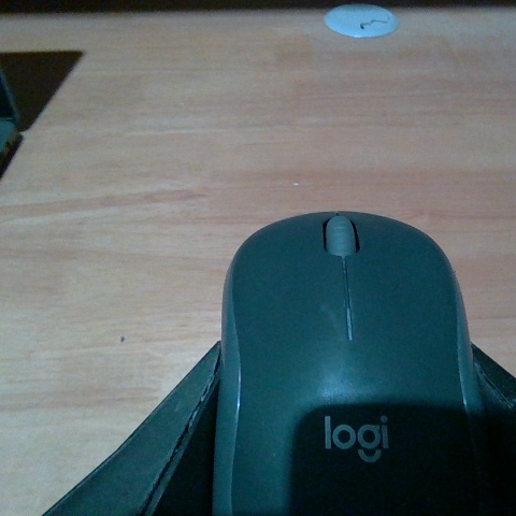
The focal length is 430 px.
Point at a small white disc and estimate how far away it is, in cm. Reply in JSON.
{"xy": [360, 18], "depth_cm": 38.7}
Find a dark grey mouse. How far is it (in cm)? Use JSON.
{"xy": [346, 367], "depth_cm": 7.7}
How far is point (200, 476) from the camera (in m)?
0.076
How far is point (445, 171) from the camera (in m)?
0.252
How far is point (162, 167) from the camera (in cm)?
25.0
